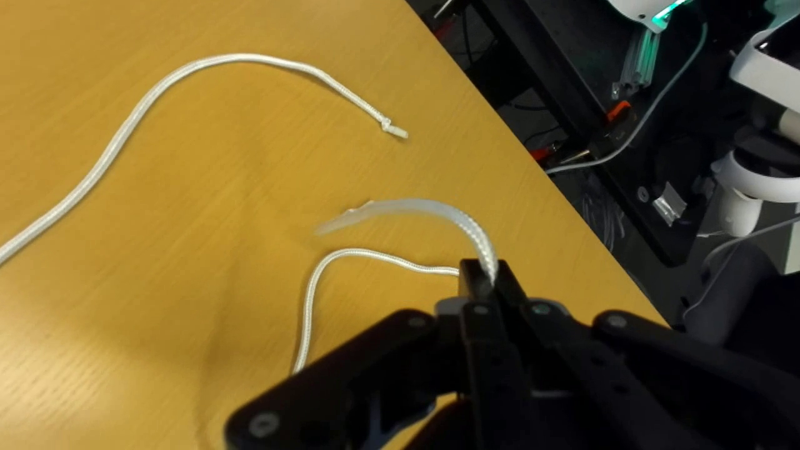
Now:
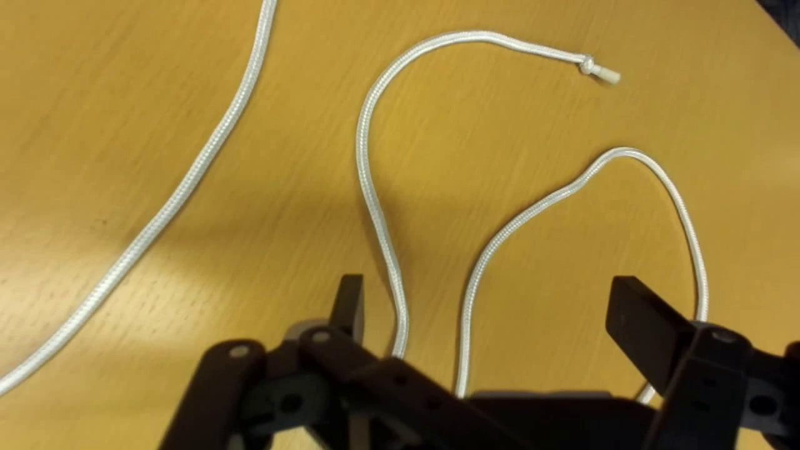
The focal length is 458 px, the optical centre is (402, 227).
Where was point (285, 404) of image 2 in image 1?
on the gripper
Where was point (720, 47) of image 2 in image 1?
[528, 225]
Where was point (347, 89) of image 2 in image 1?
[179, 205]
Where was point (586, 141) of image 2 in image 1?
[395, 282]
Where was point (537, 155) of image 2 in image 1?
[346, 287]
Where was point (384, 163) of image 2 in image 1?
[197, 272]
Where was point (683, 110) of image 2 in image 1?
hidden
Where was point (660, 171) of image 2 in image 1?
hidden
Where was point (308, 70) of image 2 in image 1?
[147, 185]
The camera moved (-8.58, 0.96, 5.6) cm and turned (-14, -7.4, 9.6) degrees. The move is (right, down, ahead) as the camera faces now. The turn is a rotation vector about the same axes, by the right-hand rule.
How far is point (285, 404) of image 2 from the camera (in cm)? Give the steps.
Match in image 1: it moves with the camera, so can't triangulate
Depth by eye ~ 11.3 cm
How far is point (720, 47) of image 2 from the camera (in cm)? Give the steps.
Match in image 1: (528, 225)
Lens distortion: small
With the camera's turn undone = (528, 225) rotated by (14, 7.4, -9.6) degrees = (588, 80)
Parallax in x = 588 - 720 = -132 px
Pixels from centre = 588 - 402 = 186 px
Depth = (focal length * move right - pixels from centre * move ahead) / parallax = (458 * (-8.58) - 186 * 5.6) / (-132) = (-3929.64 - 1041.6) / (-132) = -4971.24 / (-132) = 37.7 cm
